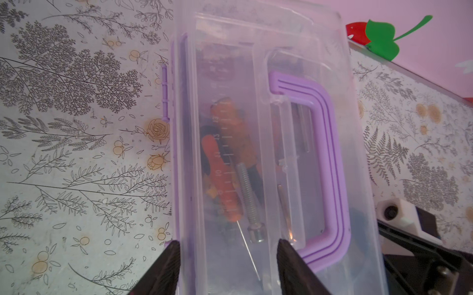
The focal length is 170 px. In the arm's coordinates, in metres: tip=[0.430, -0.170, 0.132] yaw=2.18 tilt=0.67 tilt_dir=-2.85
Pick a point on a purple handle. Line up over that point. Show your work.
Purple handle: pixel (311, 92)
Where the gripper would land: (204, 213)
Gap right in the image ≈ 0.062 m
Gap up in the image ≈ 0.096 m
Image right, in the arm's axes = (cos(yaw), sin(yaw)) = (cos(2.18), sin(2.18)) = (-0.572, 0.820)
Image up, in the arm's axes = (-sin(yaw), cos(yaw)) = (-0.820, -0.572)
Move = gap right × image right + gap up × image up = 0.062 × (-0.572, 0.820) + 0.096 × (-0.820, -0.572) = (-0.114, -0.004) m
Target = tip + move = (0.430, -0.170) + (-0.114, -0.004) = (0.316, -0.174) m
Length of the move = √((-0.114)² + (-0.004)²) = 0.114 m
Lined up before the move (within 0.02 m)? 0.114 ≥ 0.02, so no
